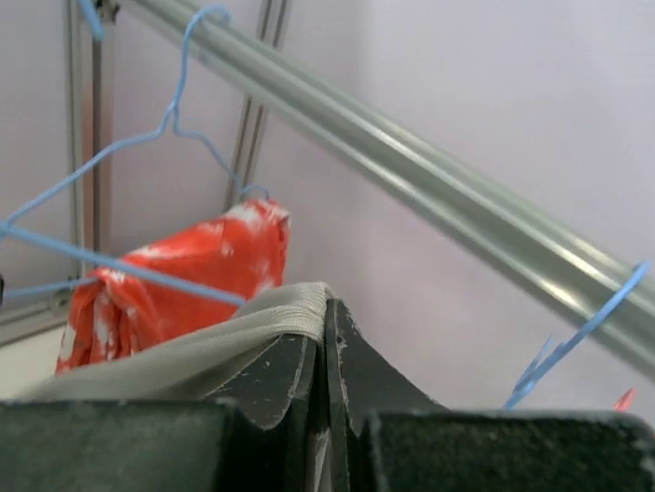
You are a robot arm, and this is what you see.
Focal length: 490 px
How far back from the lens is point column 333, row 281, in cm? Answer in a sentence.
=> The z-distance from the camera to point column 333, row 281 is 79.9 centimeters.
Compared to point column 188, row 374, how much farther from the lens is point column 290, row 91, in cm? Answer in a sentence.
=> Relative to the camera, point column 290, row 91 is deeper than point column 188, row 374 by 18.1 centimeters.
I'd like to know the distance between point column 466, row 249 and point column 333, row 281. Answer in cm. Answer in a sentence.
=> distance from point column 466, row 249 to point column 333, row 281 is roughly 54.7 centimeters
how far away is point column 216, row 104 from the camera in this shot
Answer in cm. Answer in a sentence.
=> Point column 216, row 104 has a depth from the camera of 75.1 centimeters.
how far away is point column 310, row 150 from the camera in this shot
Answer in cm. Answer in a sentence.
=> The distance between the lens and point column 310, row 150 is 76.0 centimeters.
